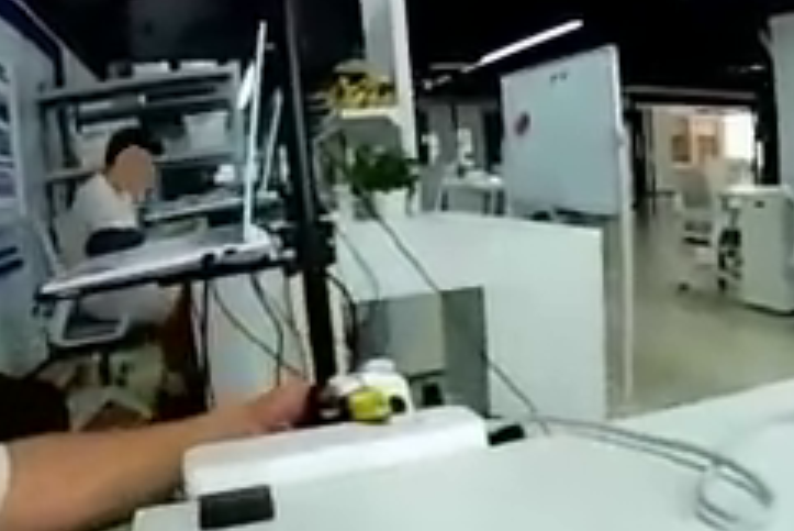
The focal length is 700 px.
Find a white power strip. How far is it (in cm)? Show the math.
Pixel: (294, 460)
Edges: (187, 477), (486, 425)
Apparent span = √((486 - 187)² + (477 - 425)²) = 303 px
Actual span ≈ 22.3 cm
Distance = focal length × actual span / apparent span = 700 × 22.3 / 303 = 51.5 cm
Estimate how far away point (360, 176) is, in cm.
306.3
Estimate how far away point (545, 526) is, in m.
0.391
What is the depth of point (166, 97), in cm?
474.8
